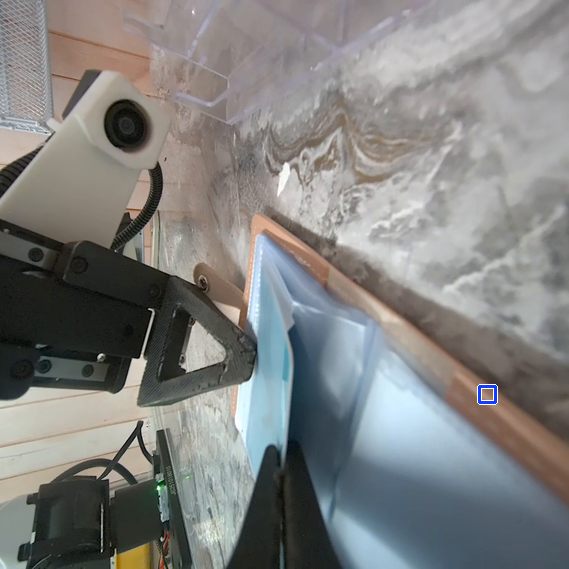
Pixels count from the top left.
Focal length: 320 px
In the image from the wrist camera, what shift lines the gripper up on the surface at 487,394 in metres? Right by 0.037 meters and up by 0.046 meters.
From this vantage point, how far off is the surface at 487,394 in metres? ~0.055 meters.
